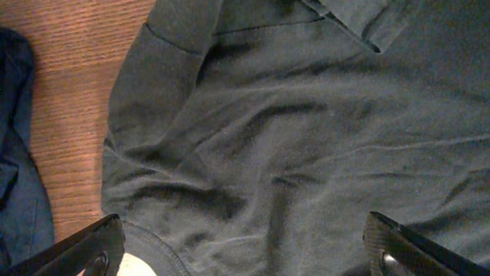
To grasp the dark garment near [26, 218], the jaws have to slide left.
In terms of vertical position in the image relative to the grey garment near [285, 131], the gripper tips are further down.
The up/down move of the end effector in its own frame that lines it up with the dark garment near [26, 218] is 0.052 m down.
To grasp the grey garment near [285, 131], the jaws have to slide right.
